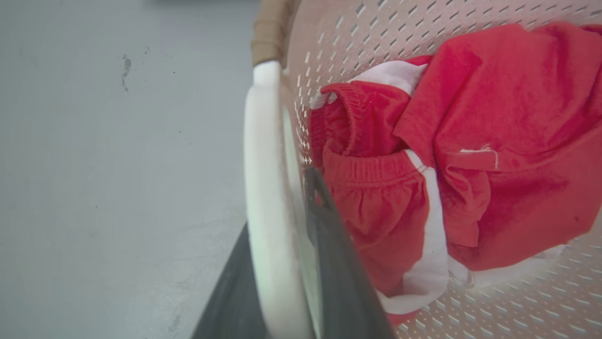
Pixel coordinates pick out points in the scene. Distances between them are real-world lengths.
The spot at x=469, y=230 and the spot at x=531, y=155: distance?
3.0 inches
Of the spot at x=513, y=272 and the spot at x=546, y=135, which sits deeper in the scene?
the spot at x=513, y=272
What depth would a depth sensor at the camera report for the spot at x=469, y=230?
7.2 inches
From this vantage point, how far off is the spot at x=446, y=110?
7.1 inches
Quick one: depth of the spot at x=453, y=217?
7.0 inches
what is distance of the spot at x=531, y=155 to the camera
7.0 inches
